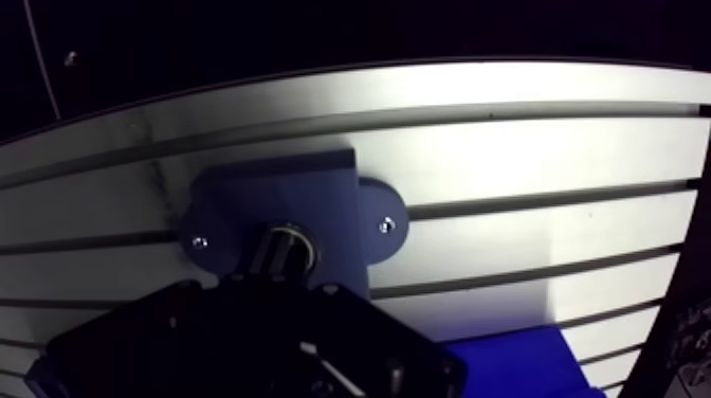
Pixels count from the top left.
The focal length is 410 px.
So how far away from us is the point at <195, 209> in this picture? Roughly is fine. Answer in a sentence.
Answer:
From the viewpoint of this photo, the point at <195, 209> is 195 millimeters away.
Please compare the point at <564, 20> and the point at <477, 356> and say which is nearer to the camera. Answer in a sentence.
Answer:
Depth-wise, of the point at <564, 20> and the point at <477, 356>, the nearer is the point at <564, 20>.
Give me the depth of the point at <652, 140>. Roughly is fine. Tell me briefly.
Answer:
The point at <652, 140> is at a depth of 183 millimeters.
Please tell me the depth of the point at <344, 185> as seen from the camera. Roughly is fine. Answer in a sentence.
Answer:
Seen from the camera, the point at <344, 185> lies at a depth of 171 millimeters.
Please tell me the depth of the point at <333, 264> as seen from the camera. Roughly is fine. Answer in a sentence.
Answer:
In camera coordinates, the point at <333, 264> has a depth of 188 millimeters.
